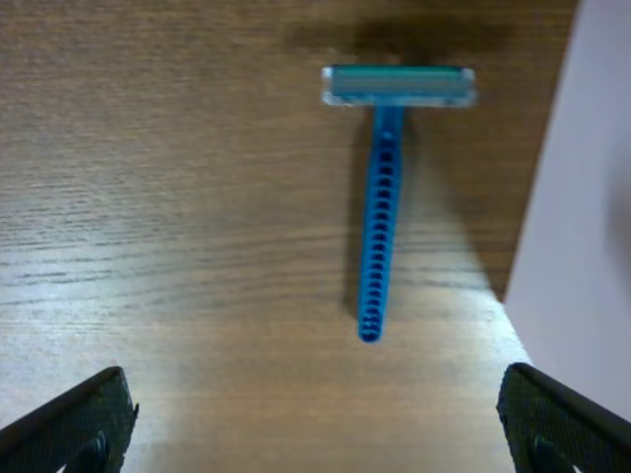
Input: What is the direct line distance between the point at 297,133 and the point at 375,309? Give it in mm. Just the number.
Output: 79
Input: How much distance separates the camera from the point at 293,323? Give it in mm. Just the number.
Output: 194
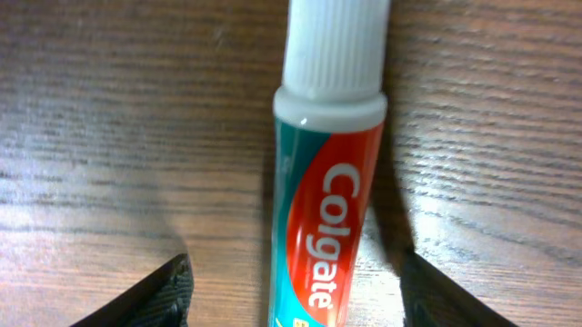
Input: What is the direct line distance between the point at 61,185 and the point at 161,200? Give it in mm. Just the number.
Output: 29
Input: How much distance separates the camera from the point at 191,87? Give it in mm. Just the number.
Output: 71
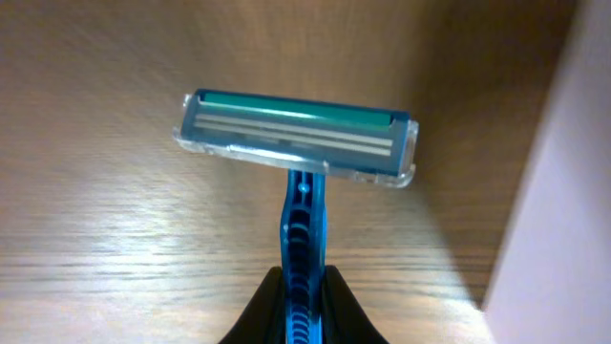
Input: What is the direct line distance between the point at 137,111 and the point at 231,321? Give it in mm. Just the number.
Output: 128
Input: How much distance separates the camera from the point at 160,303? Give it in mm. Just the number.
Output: 180
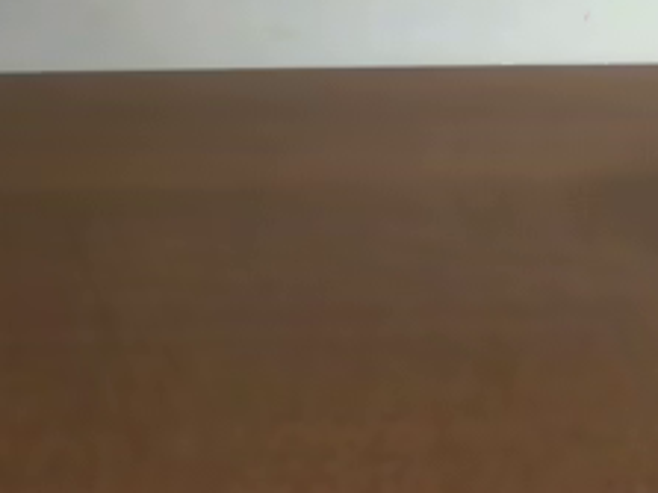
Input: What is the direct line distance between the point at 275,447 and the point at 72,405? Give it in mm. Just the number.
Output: 80
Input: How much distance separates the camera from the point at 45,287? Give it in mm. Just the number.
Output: 431
